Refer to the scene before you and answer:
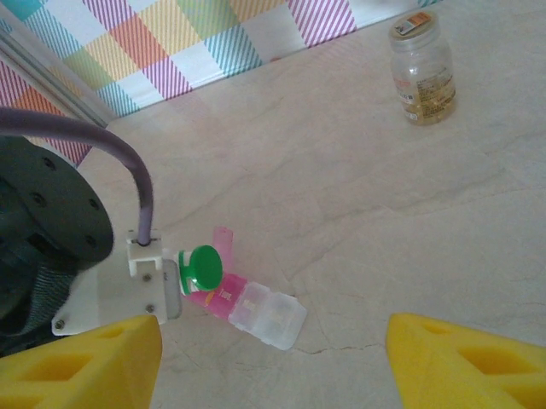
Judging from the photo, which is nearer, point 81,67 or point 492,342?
point 492,342

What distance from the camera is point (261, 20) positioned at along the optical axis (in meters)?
0.543

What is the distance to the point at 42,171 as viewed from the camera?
0.137 metres

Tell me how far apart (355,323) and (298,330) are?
0.155ft

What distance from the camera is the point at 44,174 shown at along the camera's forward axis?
138 mm

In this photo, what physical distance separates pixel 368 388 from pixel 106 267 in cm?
19.2

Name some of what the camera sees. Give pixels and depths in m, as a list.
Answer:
- orange-labelled lid [415, 25]: 0.279 m

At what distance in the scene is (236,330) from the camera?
0.304 m

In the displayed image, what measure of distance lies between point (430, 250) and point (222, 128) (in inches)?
14.83

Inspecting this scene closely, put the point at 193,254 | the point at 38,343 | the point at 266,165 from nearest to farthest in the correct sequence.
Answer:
the point at 38,343, the point at 193,254, the point at 266,165

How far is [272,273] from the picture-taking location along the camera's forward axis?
1.054 ft

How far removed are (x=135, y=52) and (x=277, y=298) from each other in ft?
1.985

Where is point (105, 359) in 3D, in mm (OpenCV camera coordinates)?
(-32, 30, 66)

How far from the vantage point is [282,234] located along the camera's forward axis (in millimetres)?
344

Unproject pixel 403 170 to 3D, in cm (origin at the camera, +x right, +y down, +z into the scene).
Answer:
(12.7, -3.3, 31.7)

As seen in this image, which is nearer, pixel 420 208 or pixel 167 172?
pixel 420 208

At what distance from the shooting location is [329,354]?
251 mm

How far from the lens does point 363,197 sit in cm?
32.2
